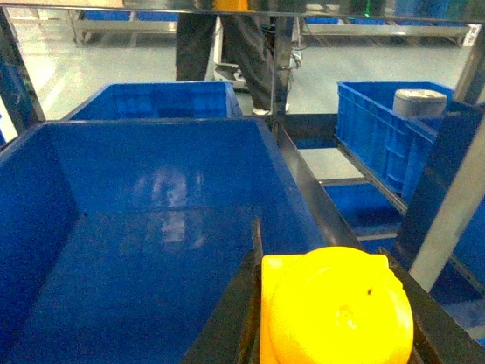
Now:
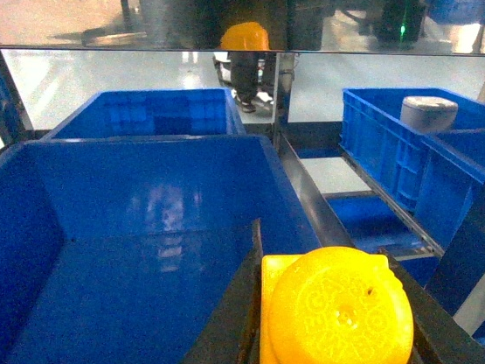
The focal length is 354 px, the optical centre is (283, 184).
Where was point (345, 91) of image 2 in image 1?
[340, 84]
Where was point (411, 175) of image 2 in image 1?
[398, 159]
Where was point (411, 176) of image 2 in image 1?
[398, 159]
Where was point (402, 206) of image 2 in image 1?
[390, 189]
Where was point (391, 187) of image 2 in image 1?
[381, 171]
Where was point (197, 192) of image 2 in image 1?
[198, 174]
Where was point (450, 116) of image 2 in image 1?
[439, 107]
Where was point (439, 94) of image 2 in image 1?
[430, 87]
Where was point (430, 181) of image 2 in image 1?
[415, 163]
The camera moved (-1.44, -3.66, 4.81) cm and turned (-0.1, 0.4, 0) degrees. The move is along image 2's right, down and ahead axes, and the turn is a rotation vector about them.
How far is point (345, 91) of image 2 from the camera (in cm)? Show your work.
Match in image 1: (340, 84)
Lens distortion: small
Corrected for the turn = (340, 84) rotated by (0.1, -0.4, 0) degrees = (337, 83)
Shift in x = 337 - 345 = -8 px, too small to triangulate
Estimated depth ~ 99.6 cm
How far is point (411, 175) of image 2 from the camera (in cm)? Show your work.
Match in image 1: (398, 159)
Lens distortion: small
Corrected for the turn = (398, 159) rotated by (0.1, -0.4, 0) degrees = (395, 158)
Shift in y = 158 - 175 = -17 px
Pixels from centre = 158 - 184 = -26 px
Depth = (focal length * move down - pixels from centre * move ahead) / shift = (354 * (-3.66) - (-26) * 4.81) / (-17) = (-1295.64 - (-125.06)) / (-17) = -1170.58 / (-17) = 68.9 cm
